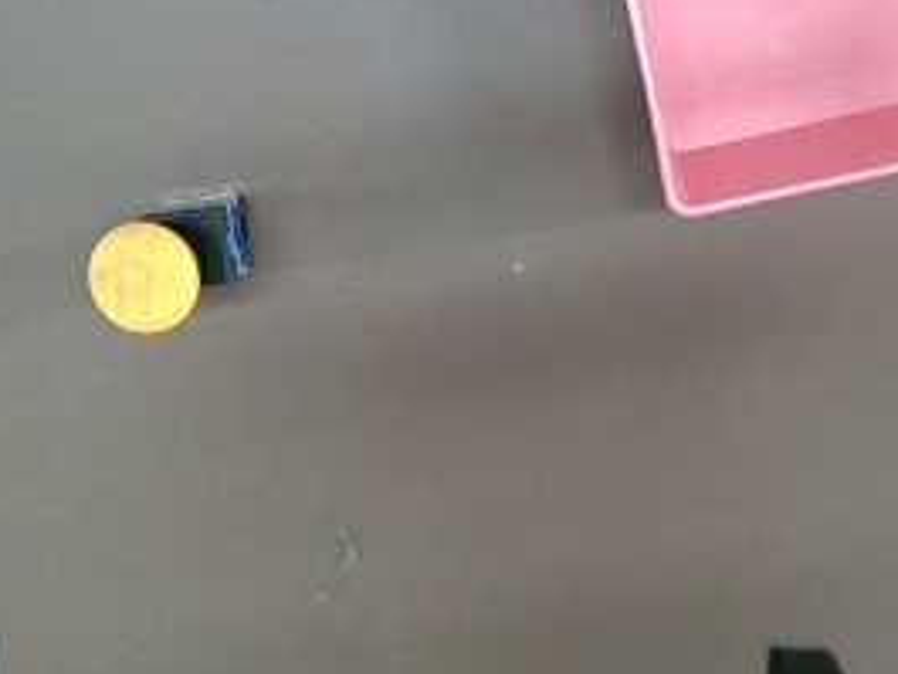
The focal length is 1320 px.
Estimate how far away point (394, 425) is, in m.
0.540
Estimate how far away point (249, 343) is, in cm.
53.3
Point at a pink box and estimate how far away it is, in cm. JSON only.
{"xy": [852, 15], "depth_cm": 50.5}
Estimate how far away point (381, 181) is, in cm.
51.9
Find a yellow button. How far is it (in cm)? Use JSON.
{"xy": [144, 269], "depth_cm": 44.5}
